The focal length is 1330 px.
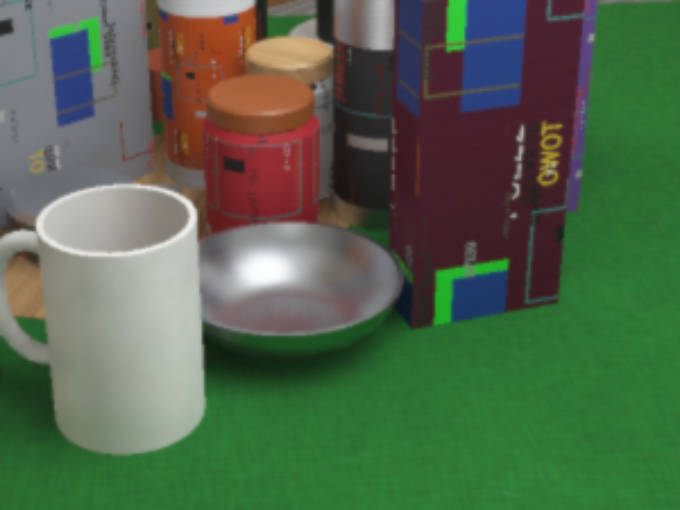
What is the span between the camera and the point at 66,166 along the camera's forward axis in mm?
872

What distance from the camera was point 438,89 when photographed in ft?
2.24

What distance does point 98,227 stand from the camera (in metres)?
0.66

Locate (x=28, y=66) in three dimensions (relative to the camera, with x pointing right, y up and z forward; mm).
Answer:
(-196, 118, 822)

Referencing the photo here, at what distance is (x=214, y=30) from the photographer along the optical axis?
85.2cm

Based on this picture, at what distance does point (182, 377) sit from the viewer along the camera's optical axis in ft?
2.11

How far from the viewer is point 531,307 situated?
770 millimetres

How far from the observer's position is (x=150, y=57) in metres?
1.02

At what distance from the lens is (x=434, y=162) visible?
27.68 inches

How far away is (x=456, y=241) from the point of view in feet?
2.40
